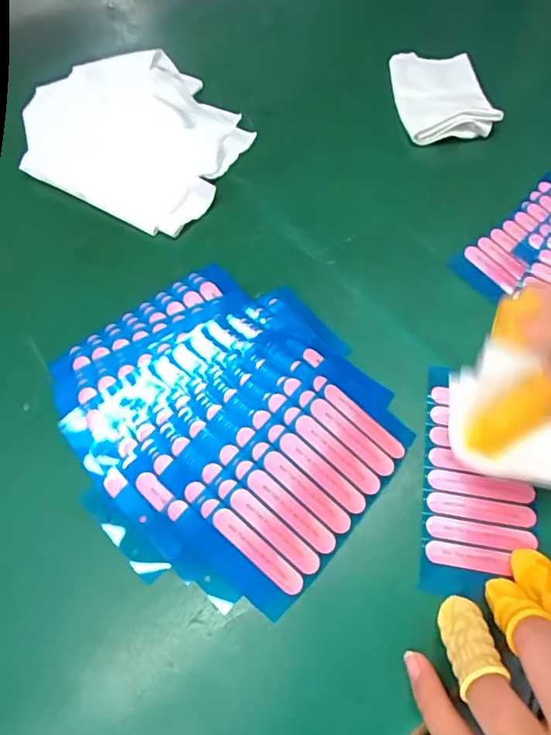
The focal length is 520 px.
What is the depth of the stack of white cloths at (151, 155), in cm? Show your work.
Endpoints: (37, 87), (212, 203)
Physical size: about 15.5 cm
Size in the image = sqrt((212 - 37)^2 + (203 - 87)^2) = 210 px
Distance from the camera = focal length * physical size / size in the image = 520 * 15.5 / 210 = 38.4 cm
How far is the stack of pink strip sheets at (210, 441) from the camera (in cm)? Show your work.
Endpoints: (81, 341), (312, 582)
Physical size: about 17.6 cm
Size in the image = sqrt((312 - 81)^2 + (582 - 341)^2) = 334 px
Distance from the camera = focal length * physical size / size in the image = 520 * 17.6 / 334 = 27.4 cm
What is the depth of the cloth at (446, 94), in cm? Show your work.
Endpoints: (397, 111), (502, 111)
Physical size: about 8.1 cm
Size in the image = 502 - 397 = 105 px
Distance from the camera = focal length * physical size / size in the image = 520 * 8.1 / 105 = 40.1 cm
